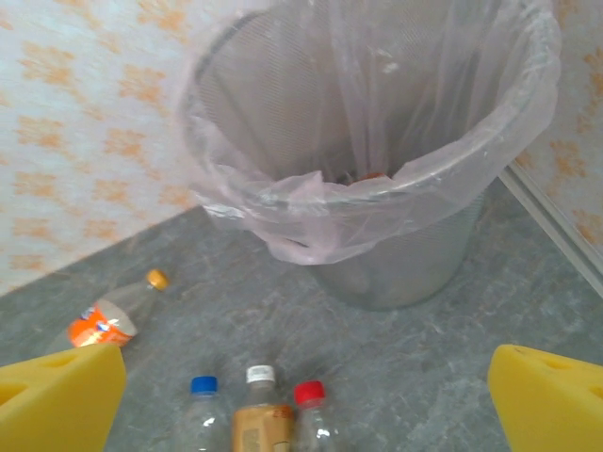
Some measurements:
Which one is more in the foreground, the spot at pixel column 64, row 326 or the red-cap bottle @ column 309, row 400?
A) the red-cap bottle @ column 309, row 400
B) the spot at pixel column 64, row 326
A)

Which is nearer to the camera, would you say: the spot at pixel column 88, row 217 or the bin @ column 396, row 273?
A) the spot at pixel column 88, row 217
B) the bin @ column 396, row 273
B)

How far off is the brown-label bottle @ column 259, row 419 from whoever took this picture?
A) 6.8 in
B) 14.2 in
B)

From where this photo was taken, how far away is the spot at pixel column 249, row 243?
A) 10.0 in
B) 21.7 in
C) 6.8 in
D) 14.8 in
B)

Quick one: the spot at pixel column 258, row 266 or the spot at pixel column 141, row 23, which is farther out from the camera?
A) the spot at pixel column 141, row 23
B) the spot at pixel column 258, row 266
B)

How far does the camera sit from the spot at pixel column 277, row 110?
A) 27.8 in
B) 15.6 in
B)

